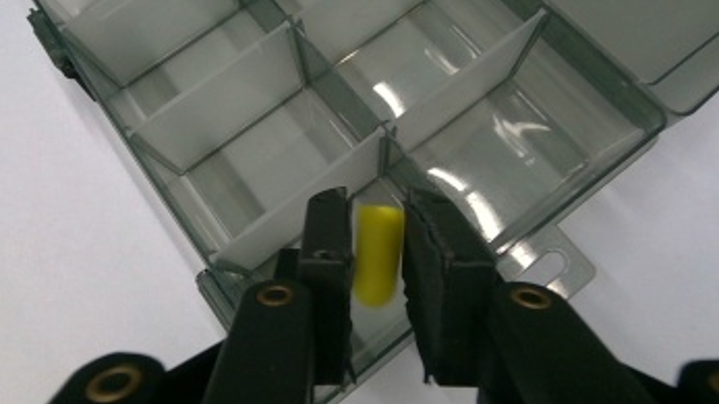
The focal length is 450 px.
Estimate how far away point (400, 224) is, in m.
0.088
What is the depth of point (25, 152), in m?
0.188
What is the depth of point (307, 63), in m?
0.158
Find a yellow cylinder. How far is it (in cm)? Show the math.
Location: (382, 218)
Edge pixels: (377, 305), (381, 206)
Size in the image = sqrt((381 - 377)^2 + (305 - 206)^2) = 99 px
True size: about 2.0 cm
Depth = focal length * true size / size in the image = 450 * 2.0 / 99 = 9.1 cm
